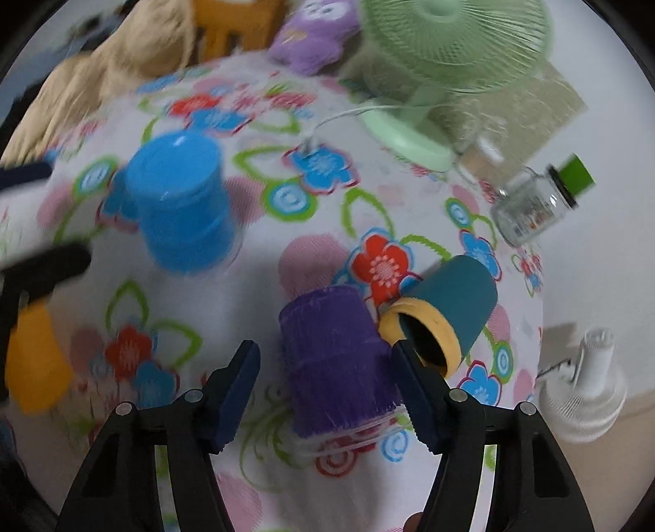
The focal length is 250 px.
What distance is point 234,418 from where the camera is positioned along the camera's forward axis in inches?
2.90

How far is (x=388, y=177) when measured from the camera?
11.01 inches

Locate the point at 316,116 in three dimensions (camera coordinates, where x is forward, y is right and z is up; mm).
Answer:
(295, -13, 199)

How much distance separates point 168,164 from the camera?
0.100 meters

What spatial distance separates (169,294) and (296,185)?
144mm

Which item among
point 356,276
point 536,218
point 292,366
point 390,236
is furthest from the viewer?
point 536,218

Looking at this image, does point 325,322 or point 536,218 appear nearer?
point 325,322

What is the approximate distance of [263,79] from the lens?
309 millimetres

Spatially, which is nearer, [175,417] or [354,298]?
[175,417]

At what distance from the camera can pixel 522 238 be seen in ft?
0.997

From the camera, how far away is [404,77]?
14.18 inches

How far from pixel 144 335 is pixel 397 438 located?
194mm

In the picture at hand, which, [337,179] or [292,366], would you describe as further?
[337,179]

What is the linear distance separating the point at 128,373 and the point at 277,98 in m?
0.351

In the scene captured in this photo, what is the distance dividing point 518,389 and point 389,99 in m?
0.474

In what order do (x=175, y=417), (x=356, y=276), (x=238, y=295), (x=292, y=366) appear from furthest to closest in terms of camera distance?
(x=356, y=276)
(x=238, y=295)
(x=292, y=366)
(x=175, y=417)

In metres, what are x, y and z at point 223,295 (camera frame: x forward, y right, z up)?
(0.161, -0.070, -0.019)

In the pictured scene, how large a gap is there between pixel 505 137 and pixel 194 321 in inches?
20.54

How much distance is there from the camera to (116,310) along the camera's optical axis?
0.128 metres

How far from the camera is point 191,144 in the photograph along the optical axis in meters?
0.109

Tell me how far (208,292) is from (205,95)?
0.276 metres

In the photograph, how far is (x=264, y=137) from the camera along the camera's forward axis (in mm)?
244

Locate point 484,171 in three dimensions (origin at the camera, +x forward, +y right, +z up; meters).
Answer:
(0.346, 0.262, 0.161)
